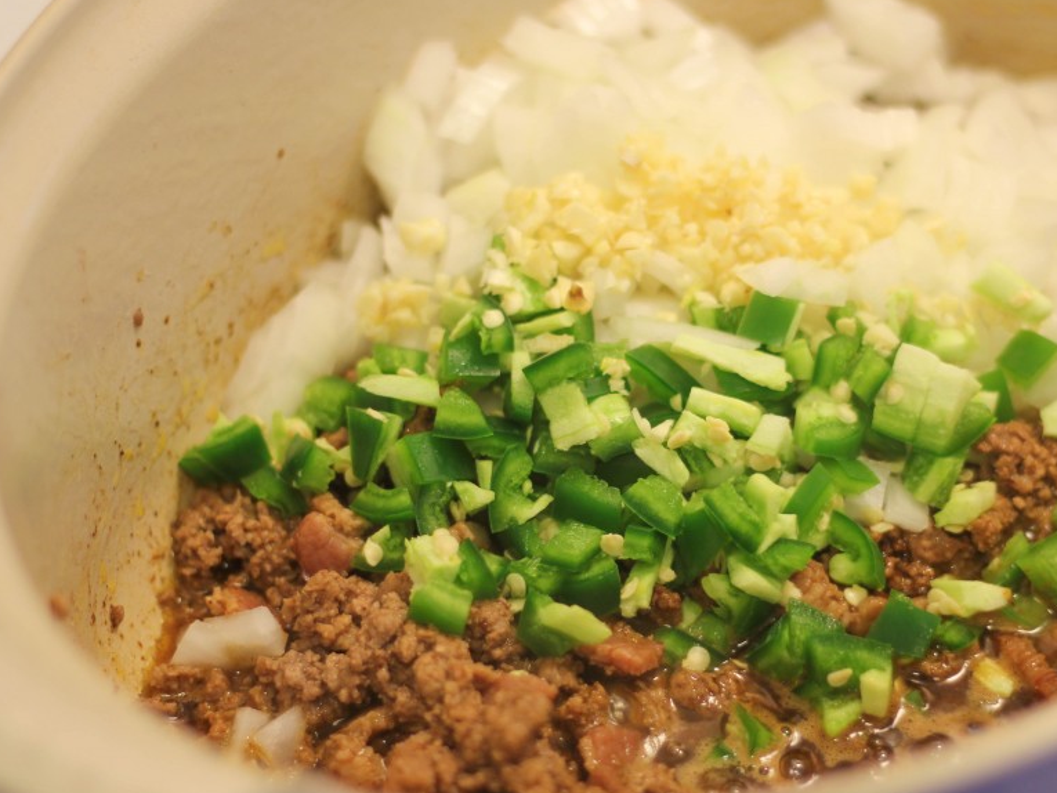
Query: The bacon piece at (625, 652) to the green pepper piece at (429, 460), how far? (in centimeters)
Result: Around 3.7 centimeters, point to point.
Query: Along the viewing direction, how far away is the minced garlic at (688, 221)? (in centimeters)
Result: Looks like 27.6 centimeters.
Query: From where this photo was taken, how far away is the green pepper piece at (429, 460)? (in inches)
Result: Somewhere near 10.1 inches.
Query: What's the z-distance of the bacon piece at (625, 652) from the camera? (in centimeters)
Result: Looks like 24.5 centimeters.
